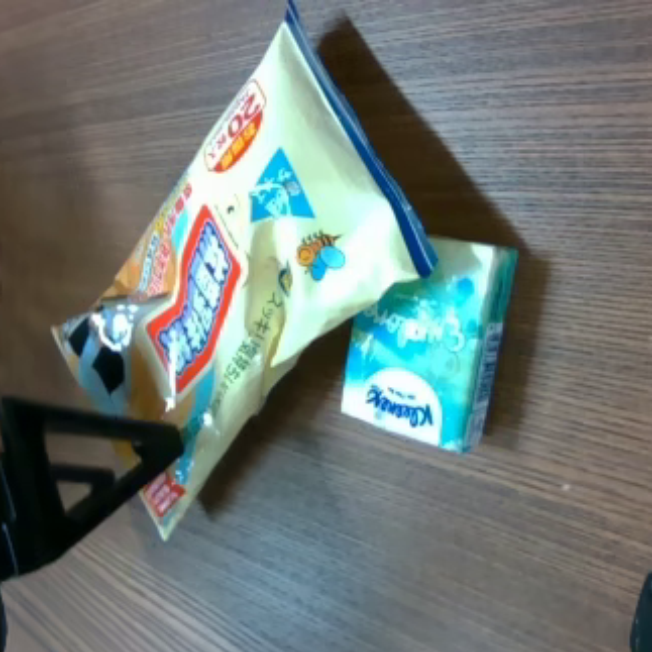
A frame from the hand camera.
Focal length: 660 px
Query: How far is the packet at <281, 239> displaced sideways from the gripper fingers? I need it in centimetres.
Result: Something like 1.5cm left.
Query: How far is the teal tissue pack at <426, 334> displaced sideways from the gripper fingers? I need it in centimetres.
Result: Something like 3.8cm right.
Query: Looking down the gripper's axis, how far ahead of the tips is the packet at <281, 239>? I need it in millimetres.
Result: Approximately 170mm.
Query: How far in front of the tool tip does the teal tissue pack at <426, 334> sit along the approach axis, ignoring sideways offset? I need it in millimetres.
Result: Around 146mm forward.
